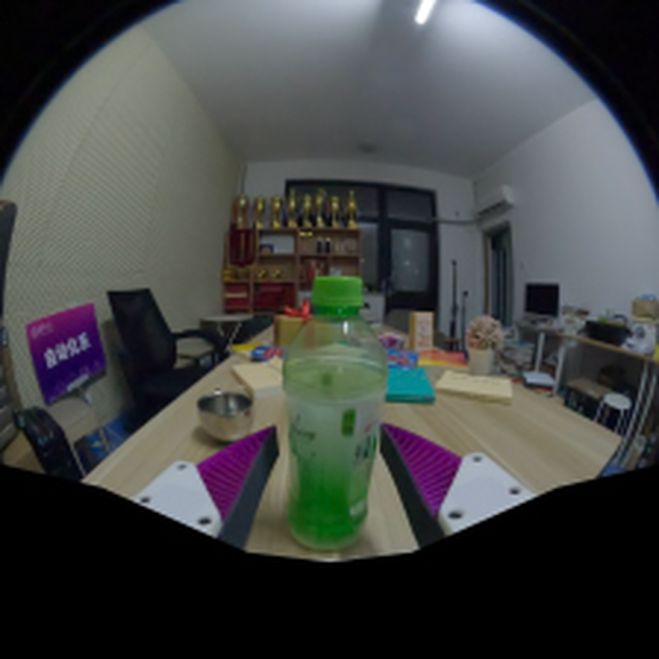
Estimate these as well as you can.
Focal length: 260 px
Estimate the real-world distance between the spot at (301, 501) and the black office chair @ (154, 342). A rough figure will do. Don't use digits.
One thousand five hundred seven millimetres

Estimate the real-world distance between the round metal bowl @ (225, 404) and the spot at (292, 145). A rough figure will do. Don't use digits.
Three thousand five hundred thirty-five millimetres

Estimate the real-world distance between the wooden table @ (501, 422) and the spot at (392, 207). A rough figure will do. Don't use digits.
Three thousand six hundred twenty-three millimetres

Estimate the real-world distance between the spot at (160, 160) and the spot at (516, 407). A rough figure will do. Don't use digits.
Two thousand four hundred forty-two millimetres

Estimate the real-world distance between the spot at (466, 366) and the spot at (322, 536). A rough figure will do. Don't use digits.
Six hundred seventy-eight millimetres

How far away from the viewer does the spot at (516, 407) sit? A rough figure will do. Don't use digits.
Three hundred ninety-four millimetres

